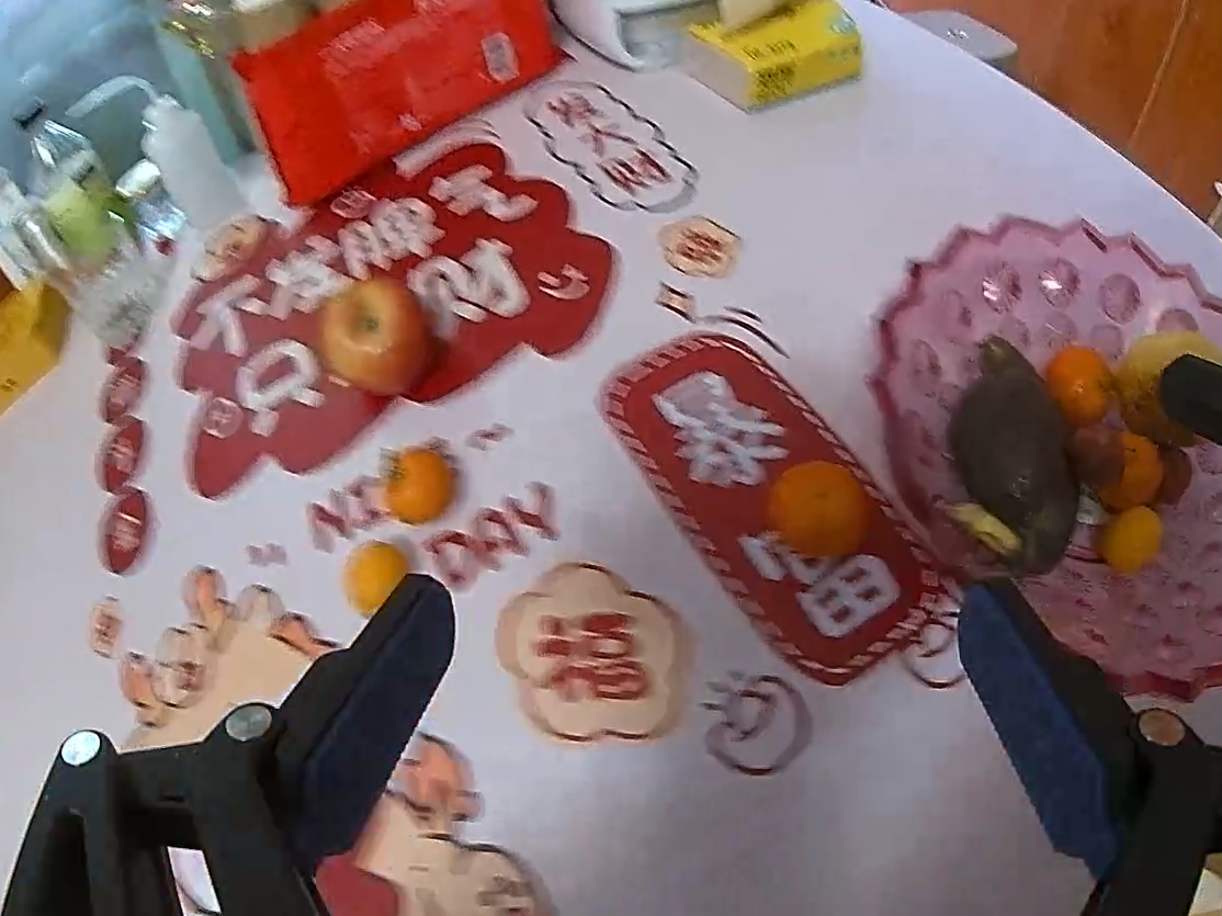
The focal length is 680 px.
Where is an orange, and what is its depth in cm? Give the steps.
Pixel: (817, 510)
Edge pixels: (781, 474), (860, 545)
Span in the image = √((860 - 781)² + (545 - 474)²) = 106 px
Actual span ≈ 4.9 cm
Depth = focal length · actual span / span in the image = 680 · 4.9 / 106 = 31.4 cm
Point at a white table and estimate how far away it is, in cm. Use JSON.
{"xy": [919, 185], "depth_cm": 47.4}
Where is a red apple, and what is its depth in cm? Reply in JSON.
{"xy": [377, 334], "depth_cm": 34.2}
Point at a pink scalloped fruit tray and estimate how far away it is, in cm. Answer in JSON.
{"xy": [1184, 621], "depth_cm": 24.6}
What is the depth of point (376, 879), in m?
0.222
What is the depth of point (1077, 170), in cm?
49.2
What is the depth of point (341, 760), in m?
0.070
